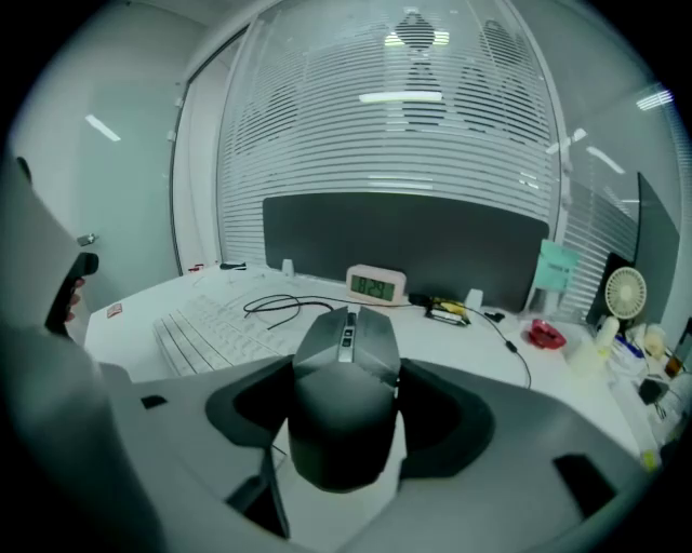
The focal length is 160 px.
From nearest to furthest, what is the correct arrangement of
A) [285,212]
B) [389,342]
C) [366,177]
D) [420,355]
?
[389,342] < [420,355] < [366,177] < [285,212]

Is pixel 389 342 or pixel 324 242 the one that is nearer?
pixel 389 342

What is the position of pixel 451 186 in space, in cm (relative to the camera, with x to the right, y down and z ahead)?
(25.9, -23.0, 33.2)

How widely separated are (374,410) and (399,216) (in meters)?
0.37

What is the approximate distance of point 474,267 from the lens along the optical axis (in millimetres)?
319

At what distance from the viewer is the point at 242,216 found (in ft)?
1.92

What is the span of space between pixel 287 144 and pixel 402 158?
1.264 ft

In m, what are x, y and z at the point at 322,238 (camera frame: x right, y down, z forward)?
(-0.067, -0.111, 0.434)

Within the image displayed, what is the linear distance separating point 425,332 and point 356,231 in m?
0.28

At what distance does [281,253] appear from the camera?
1.644ft

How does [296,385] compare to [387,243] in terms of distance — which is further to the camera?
[387,243]

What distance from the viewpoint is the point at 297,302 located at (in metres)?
0.36

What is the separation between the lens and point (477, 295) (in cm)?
33.1

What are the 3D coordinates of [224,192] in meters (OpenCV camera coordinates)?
(-0.563, -0.394, 0.589)

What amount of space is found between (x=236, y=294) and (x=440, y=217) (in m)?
0.53

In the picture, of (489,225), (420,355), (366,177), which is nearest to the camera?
(420,355)

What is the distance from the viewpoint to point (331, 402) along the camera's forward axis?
0.06 metres

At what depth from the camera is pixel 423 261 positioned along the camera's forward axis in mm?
360

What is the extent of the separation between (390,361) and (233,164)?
87.4cm

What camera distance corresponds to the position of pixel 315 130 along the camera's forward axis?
0.40 m

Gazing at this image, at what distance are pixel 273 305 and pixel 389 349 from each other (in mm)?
319

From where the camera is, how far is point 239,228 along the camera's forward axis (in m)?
0.61
